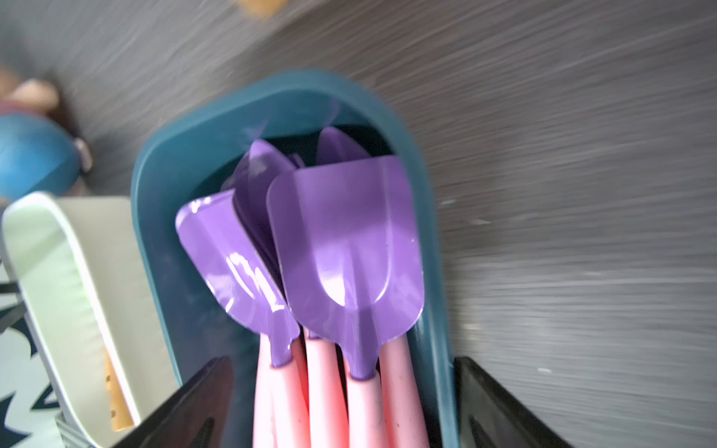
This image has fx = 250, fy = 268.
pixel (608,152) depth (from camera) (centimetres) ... 10.4
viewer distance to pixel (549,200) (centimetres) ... 11.6
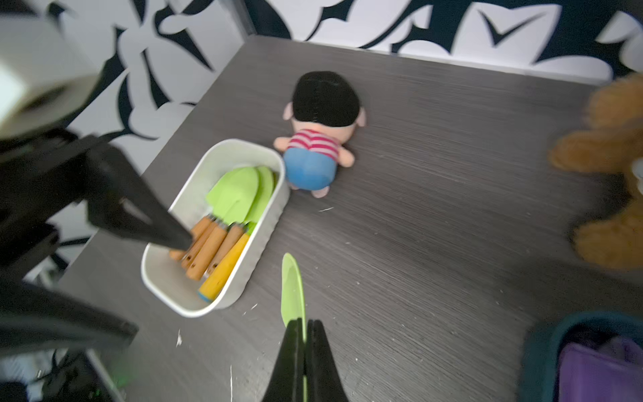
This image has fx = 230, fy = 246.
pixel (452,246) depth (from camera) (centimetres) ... 29.2
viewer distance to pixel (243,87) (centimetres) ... 55.1
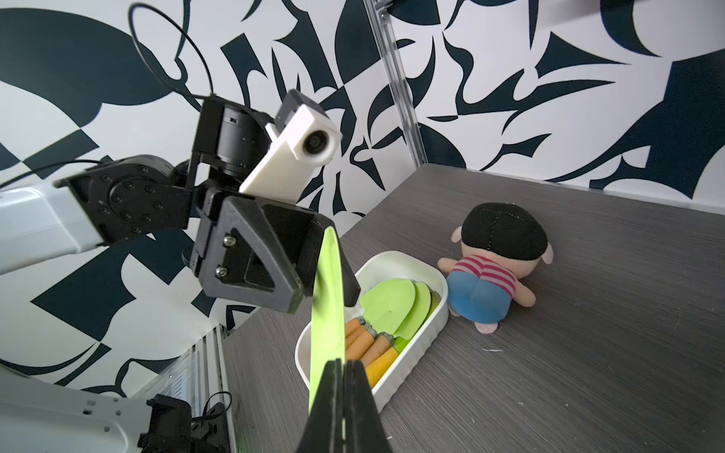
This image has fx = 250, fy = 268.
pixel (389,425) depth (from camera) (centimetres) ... 33.5
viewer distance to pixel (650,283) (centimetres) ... 31.8
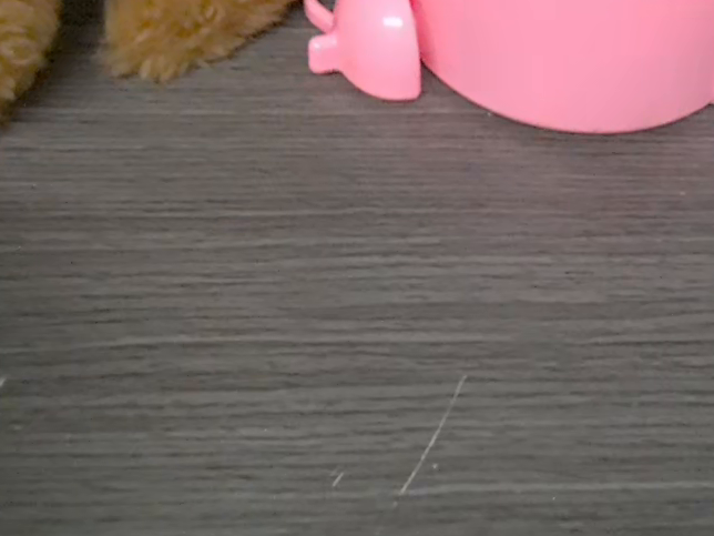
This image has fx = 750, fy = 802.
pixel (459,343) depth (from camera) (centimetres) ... 16.2
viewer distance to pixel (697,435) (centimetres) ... 14.6
